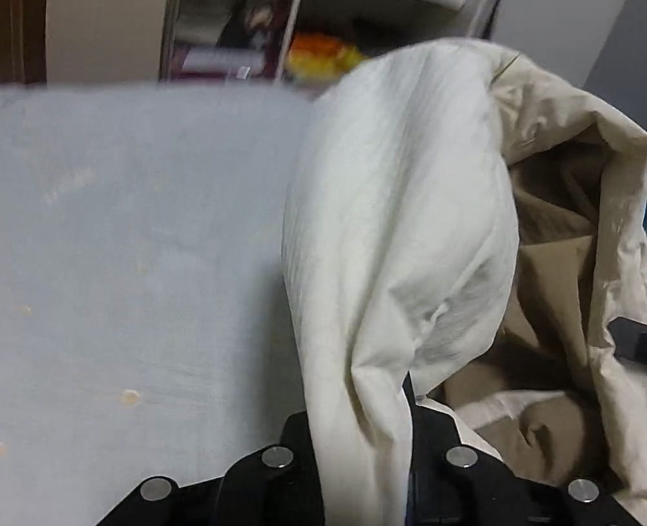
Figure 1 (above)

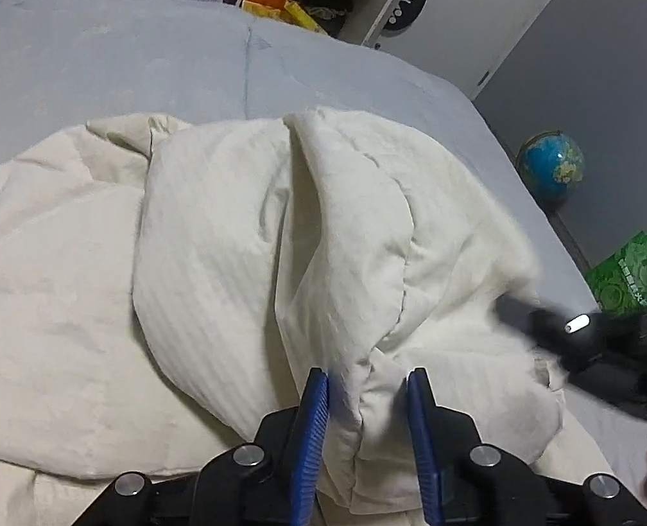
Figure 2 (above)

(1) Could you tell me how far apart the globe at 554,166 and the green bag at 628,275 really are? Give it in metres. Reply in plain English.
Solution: It comes to 0.536 m.
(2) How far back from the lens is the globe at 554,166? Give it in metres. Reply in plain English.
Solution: Close to 1.377 m.
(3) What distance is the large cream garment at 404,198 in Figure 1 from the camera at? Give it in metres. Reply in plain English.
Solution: Around 0.099 m.
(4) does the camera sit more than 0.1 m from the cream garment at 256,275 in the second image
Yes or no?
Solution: Yes
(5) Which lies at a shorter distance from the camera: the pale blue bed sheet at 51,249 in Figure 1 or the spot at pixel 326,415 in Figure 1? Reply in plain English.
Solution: That would be the spot at pixel 326,415 in Figure 1.
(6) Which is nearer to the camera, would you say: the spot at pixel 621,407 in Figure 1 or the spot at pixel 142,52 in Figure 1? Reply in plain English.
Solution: The spot at pixel 621,407 in Figure 1, I think.
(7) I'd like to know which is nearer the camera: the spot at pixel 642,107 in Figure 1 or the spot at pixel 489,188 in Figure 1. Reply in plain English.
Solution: Going with the spot at pixel 489,188 in Figure 1.
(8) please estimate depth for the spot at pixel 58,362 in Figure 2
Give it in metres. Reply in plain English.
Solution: It's roughly 0.180 m from the lens.
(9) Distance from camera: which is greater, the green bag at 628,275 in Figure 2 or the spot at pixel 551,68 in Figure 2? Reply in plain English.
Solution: That would be the spot at pixel 551,68 in Figure 2.
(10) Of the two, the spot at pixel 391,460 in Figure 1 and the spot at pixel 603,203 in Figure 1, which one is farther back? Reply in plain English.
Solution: The spot at pixel 603,203 in Figure 1.
